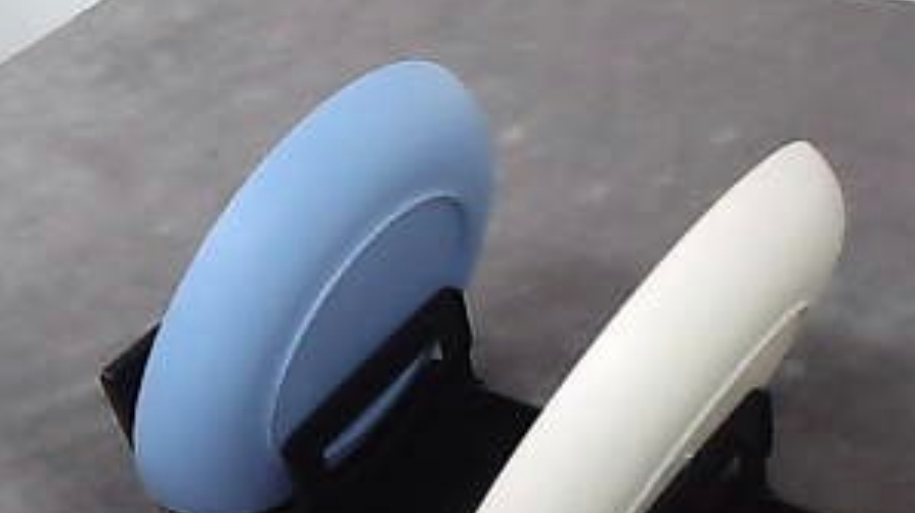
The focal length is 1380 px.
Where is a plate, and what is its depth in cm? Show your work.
Pixel: (363, 216)
Edges: (144, 481), (470, 98)
Apparent span = √((470 - 144)² + (481 - 98)²) = 503 px
Physical span ≈ 18.8 cm
Depth = focal length · physical span / apparent span = 1380 · 18.8 / 503 = 51.6 cm
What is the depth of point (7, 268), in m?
0.812
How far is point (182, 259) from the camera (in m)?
0.774
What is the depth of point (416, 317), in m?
0.559
